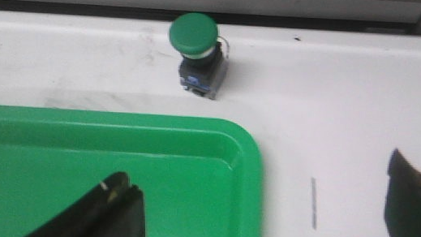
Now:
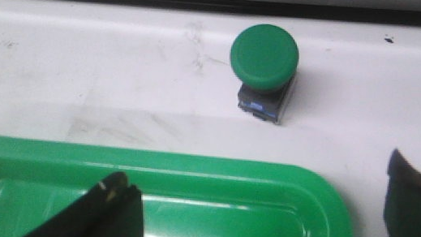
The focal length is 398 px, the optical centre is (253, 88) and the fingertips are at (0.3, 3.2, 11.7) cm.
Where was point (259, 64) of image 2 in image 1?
[190, 37]
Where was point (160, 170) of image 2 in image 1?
[118, 126]
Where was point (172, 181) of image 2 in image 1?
[128, 135]
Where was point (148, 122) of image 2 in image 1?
[108, 100]
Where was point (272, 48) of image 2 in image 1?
[200, 27]
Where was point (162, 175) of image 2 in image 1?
[120, 130]
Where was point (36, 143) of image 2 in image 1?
[19, 108]
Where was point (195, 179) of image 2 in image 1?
[146, 133]
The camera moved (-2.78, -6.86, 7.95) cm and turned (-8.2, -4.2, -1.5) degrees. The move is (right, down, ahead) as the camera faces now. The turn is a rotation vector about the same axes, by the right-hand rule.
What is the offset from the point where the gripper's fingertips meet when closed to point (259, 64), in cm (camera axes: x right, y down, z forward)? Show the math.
Match in image 1: (190, 37)
Lens distortion: small
Without the rotation = (190, 37) rotated by (8.2, 4.2, 1.5) degrees = (220, -23)
Disparity in y = -23 - 64 = -87 px
Pixels from centre = -23 - 88 = -111 px
Depth = (focal length * move down - pixels from centre * move ahead) / disparity = (398 * (-6.86) - (-111) * 7.95) / (-87) = (-2730.28 - (-882.45)) / (-87) = -1847.83 / (-87) = 21.2 cm
Right of the camera = (x - centre x) * depth / focal length = (259 - 253) * 21.2 / 398 = 0.3 cm
Down from the camera = (y - centre y) * depth / focal length = (64 - 88) * 21.2 / 398 = -1.3 cm
Offset = (right, down, depth) - fingertips = (0.3, -1.3, 21.2) - (0.3, 3.2, 11.7) = (0.0, -4.5, 9.5) cm
Between the fingers? no
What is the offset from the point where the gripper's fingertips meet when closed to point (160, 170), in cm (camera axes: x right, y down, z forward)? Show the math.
Match in image 1: (118, 126)
Lens distortion: small
Without the rotation = (118, 126) rotated by (8.2, 4.2, 1.5) degrees = (150, 66)
Disparity in y = 66 - 170 = -104 px
Pixels from centre = 66 - 88 = -22 px
Depth = (focal length * move down - pixels from centre * move ahead) / disparity = (398 * (-6.86) - (-22) * 7.95) / (-104) = (-2730.28 - (-174.9)) / (-104) = -2555.38 / (-104) = 24.6 cm
Right of the camera = (x - centre x) * depth / focal length = (160 - 253) * 24.6 / 398 = -5.7 cm
Down from the camera = (y - centre y) * depth / focal length = (170 - 88) * 24.6 / 398 = 5.1 cm
Offset = (right, down, depth) - fingertips = (-5.7, 5.1, 24.6) - (0.3, 3.2, 11.7) = (-6.0, 1.9, 12.9) cm
Between the fingers? no
